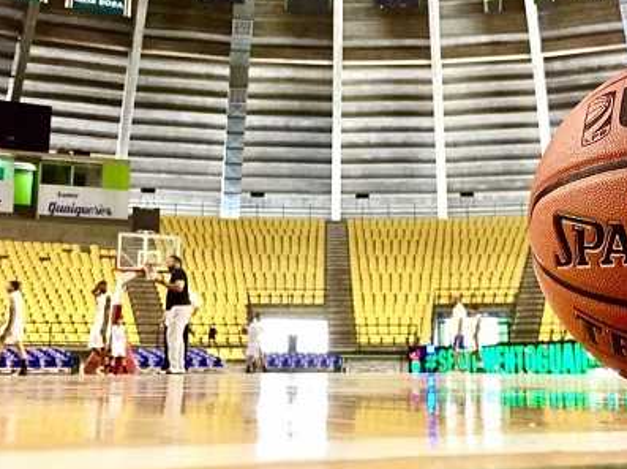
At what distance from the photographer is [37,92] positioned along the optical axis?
1038 inches

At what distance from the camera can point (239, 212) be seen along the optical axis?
2826 centimetres

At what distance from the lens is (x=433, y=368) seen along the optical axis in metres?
21.6

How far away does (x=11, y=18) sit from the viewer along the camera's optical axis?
25.0 m

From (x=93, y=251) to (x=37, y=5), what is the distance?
6569 mm

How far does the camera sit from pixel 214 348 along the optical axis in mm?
24487

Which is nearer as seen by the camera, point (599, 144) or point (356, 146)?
point (599, 144)

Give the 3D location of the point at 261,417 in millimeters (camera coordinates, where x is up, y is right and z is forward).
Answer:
(-437, -123, 2339)

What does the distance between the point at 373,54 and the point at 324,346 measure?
8.16 metres

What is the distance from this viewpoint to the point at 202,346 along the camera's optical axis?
24595 millimetres

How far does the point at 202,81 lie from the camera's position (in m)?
26.7

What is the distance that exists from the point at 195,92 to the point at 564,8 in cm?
1036

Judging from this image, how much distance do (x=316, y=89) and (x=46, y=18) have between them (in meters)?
7.45

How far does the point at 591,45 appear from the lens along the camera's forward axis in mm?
25013

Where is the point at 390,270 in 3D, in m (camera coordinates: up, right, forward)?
(-1.02, 2.19, 27.20)

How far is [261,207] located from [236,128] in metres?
2.75

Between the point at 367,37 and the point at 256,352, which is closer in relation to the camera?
the point at 256,352

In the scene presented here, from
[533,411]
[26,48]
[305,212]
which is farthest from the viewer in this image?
[305,212]

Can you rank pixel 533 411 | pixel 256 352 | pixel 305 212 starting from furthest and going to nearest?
pixel 305 212
pixel 256 352
pixel 533 411

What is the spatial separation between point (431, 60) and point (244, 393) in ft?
75.1

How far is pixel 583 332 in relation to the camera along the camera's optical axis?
3.48m

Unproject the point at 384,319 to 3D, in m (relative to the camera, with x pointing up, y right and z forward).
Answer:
(-2.31, 1.94, 26.25)

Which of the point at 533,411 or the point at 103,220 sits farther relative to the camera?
the point at 103,220
